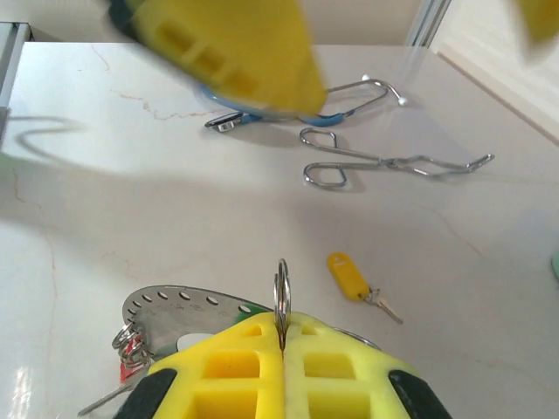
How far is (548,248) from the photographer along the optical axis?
0.352 meters

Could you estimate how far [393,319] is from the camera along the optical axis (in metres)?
0.269

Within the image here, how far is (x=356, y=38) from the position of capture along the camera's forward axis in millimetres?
699

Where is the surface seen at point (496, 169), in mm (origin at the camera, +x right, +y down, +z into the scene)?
(279, -51, 435)

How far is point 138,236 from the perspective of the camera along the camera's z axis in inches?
11.11

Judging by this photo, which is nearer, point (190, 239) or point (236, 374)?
point (236, 374)

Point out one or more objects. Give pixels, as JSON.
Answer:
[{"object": "bent wire clip", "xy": [385, 161]}, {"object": "keyring", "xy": [175, 301]}]

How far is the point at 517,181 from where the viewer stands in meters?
0.425

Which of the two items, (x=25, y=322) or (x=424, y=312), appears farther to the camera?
(x=424, y=312)

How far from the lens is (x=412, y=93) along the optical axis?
0.542 meters

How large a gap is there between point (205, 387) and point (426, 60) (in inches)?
28.96

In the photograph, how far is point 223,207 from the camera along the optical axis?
1.047 ft

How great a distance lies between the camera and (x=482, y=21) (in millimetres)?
624

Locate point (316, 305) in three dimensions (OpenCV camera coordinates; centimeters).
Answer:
(3.0, 7.4, 26.7)

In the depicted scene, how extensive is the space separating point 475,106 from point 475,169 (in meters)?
0.188

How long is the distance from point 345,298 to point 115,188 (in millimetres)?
226

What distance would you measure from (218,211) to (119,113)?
18.2 centimetres
